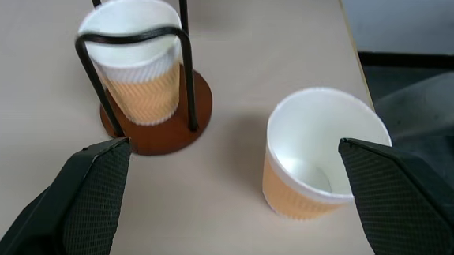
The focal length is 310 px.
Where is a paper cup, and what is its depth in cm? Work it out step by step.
Position in the image: (302, 118)
Edge pixels: (274, 209), (354, 97)
Size in pixels = √((354 − 274)² + (209 − 97)²) = 138 px
Real size ≈ 9.6 cm
Distance from the camera = focal length × real size / size in pixels = 310 × 9.6 / 138 = 21.6 cm
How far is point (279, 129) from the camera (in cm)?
20.9
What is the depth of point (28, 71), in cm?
32.4
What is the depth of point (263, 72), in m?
0.316
